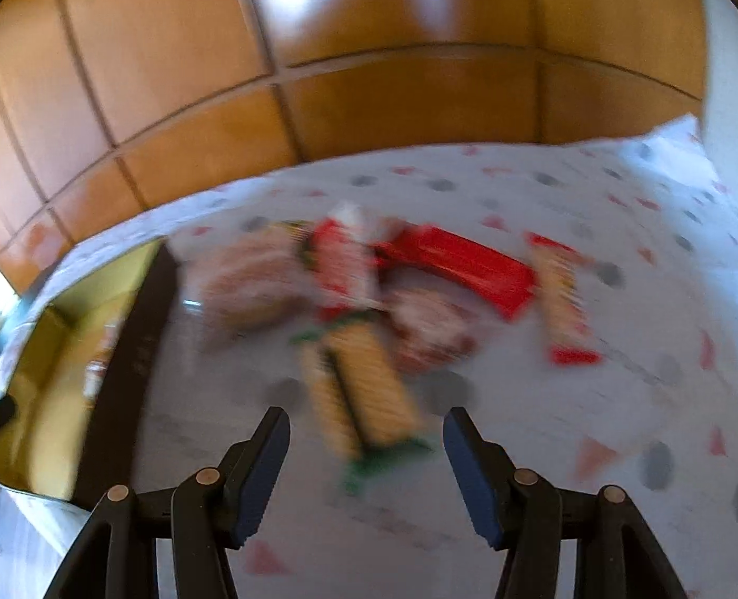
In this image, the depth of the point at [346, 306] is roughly 222 millimetres.
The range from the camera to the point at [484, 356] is 193 millimetres.
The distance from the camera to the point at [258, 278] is 207 millimetres.
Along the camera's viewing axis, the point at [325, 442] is 169 millimetres out.
